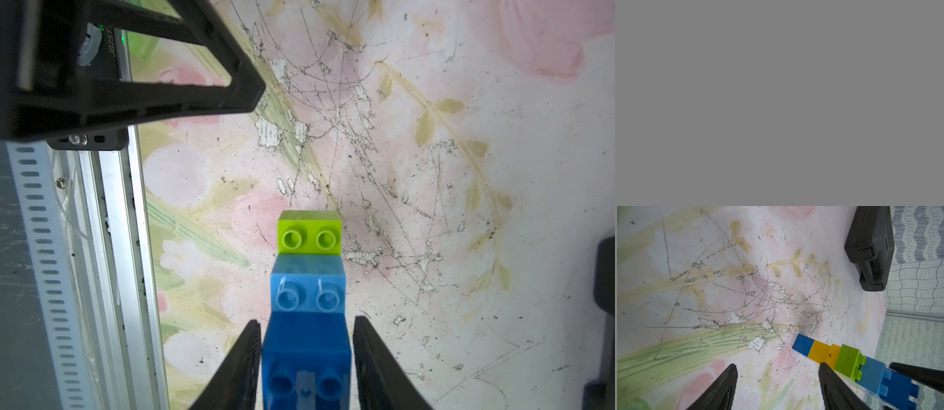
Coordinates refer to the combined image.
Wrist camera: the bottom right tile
**Question:** Sideways move to line up with the green toy block at pixel 847,360, please. [inches] Format: JSON Use signs: + is right.
**Answer:** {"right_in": 3.2}

**Question:** find the forward offset of the green toy block at pixel 847,360 from the fingertips along the approach axis
[inches] Format: JSON
**Answer:** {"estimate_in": 1.2}

